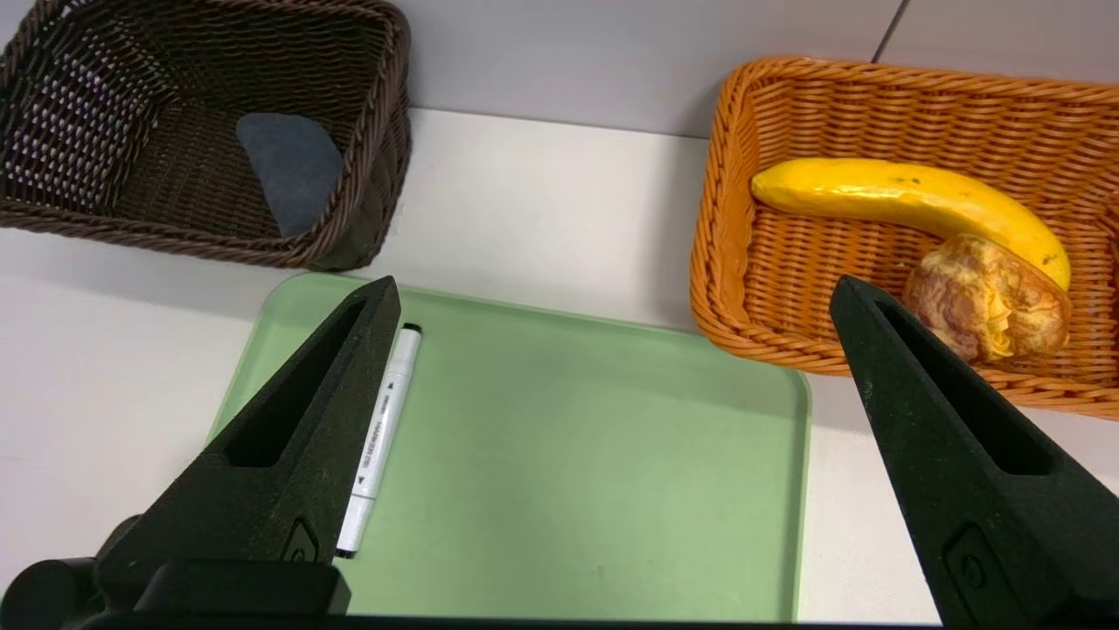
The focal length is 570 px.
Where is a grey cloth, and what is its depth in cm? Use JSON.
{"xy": [293, 151], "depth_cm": 39.8}
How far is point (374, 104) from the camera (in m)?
0.350
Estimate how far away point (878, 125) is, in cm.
36.2
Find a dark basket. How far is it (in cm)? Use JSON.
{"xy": [134, 75], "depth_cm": 46.7}
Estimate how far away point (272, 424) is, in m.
0.082
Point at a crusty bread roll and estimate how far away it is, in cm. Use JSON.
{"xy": [981, 296], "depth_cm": 29.4}
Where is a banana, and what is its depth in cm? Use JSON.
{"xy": [914, 195], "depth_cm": 35.1}
